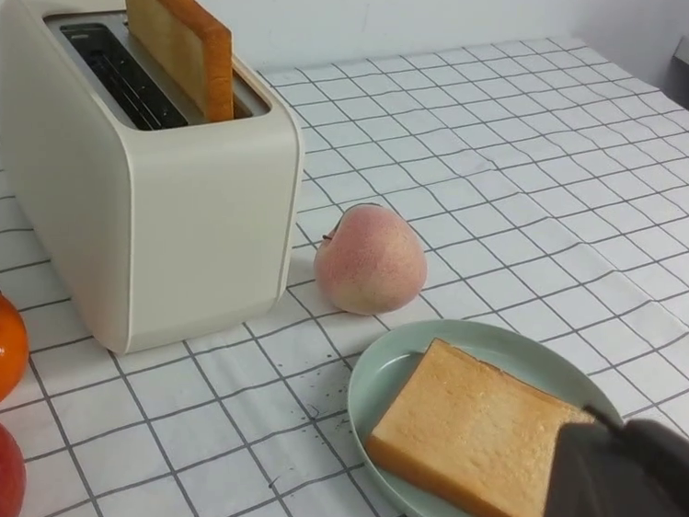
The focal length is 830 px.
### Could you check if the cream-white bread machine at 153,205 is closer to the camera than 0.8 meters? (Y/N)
Y.

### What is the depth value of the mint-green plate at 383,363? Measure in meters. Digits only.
0.577

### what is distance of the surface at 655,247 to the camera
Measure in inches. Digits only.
30.7

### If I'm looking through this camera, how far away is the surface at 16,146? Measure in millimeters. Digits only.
572

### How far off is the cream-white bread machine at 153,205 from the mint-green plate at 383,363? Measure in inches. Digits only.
8.3

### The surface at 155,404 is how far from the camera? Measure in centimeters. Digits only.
50.7

